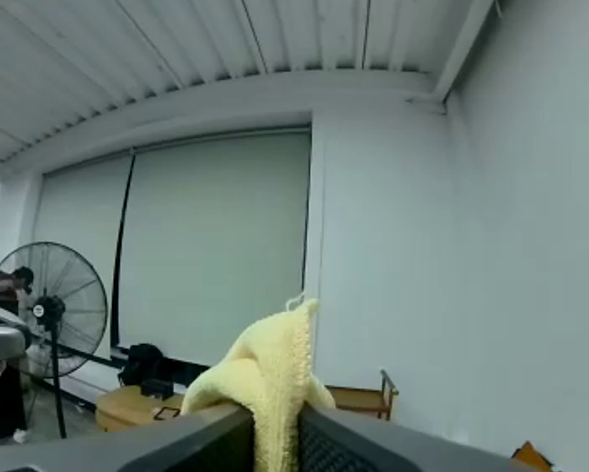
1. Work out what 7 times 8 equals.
56
2. I want the one farther from the camera, the standing fan at (x=57, y=311) or the spot at pixel (x=232, y=214). Reply in plain English.
The spot at pixel (x=232, y=214), by depth.
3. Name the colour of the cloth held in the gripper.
Pale yellow
4. Report the depth value at the spot at pixel (x=394, y=351). Reply in plain English.
The camera is 1.41 m from the spot at pixel (x=394, y=351).
5. How far is the spot at pixel (x=75, y=119) from me, looking through this camera? Reply in plain English.
Roughly 2.28 m.
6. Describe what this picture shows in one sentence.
A gripper holds a fuzzy cloth up in a white-walled room with large covered windows, a big standing fan on the left and some wooden furniture in the background.
